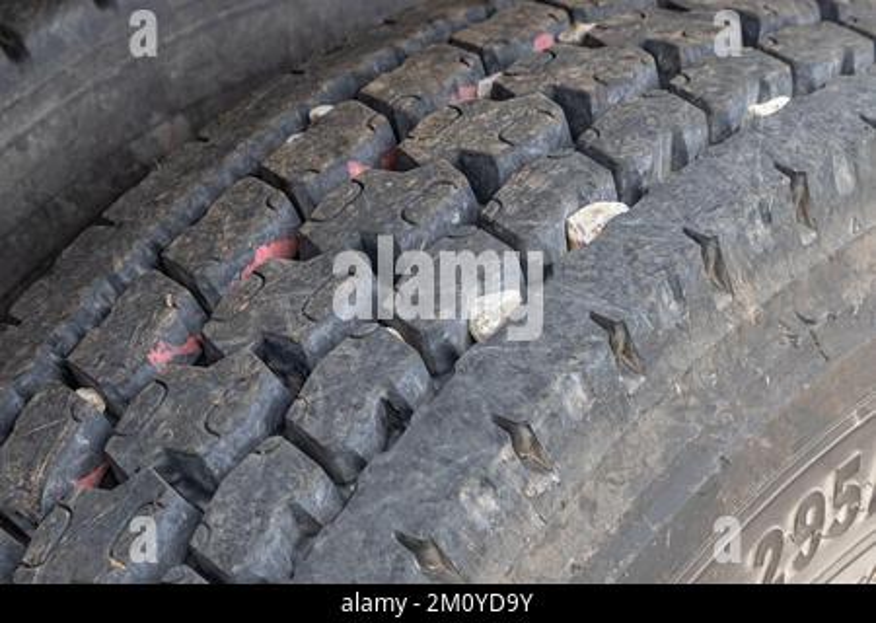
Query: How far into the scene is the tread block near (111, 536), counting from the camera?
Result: About 50.9 centimetres.
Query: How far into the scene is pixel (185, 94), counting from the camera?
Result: About 68.9 centimetres.
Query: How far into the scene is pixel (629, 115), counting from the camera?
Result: About 58.0 centimetres.
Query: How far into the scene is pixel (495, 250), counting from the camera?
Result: About 53.9 centimetres.
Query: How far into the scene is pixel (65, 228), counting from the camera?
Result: About 66.5 centimetres.
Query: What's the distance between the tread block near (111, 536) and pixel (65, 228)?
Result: About 19.0 centimetres.
